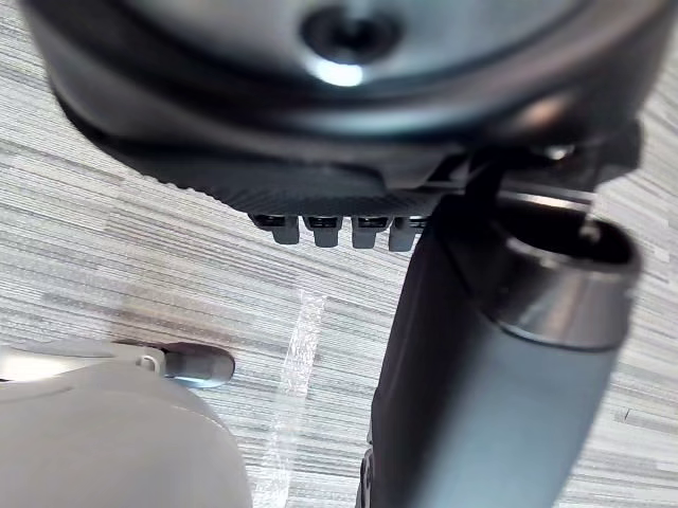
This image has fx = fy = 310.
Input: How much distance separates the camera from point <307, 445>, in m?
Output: About 0.556m from the camera.
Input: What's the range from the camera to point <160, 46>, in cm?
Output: The camera is 4.1cm from point <160, 46>.
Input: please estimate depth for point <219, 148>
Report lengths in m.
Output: Point <219, 148> sits about 0.052m away.
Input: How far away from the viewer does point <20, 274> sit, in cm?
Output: Somewhere near 44.7cm.
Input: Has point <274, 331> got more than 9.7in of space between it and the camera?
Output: Yep
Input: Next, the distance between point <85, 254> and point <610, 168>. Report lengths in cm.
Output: roughly 61.2cm
